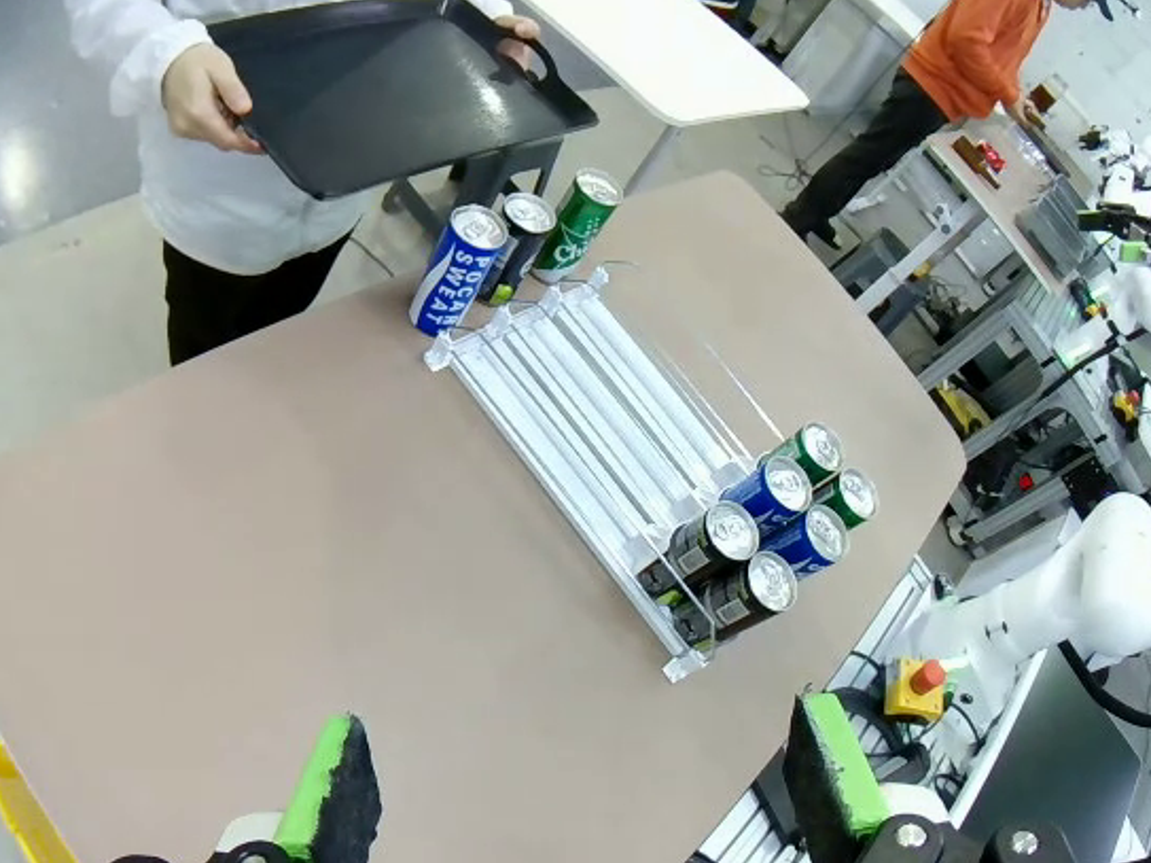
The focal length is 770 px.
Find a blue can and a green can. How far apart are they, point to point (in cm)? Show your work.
Blue can: at (774, 492), depth ≈ 62.2 cm
Green can: at (812, 446), depth ≈ 66.4 cm
Difference in the image plane ≈ 6.8 cm
Depth difference = 66.4 − 62.2 = 4.2 cm
Distance = √(difference in the image plane² + depth difference²) = √(6.8² + 4.2²) = 8.0 cm
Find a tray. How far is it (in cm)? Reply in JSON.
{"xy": [384, 90], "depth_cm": 69.7}
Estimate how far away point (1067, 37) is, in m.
2.550
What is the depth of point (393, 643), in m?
0.583
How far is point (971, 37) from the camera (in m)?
1.601
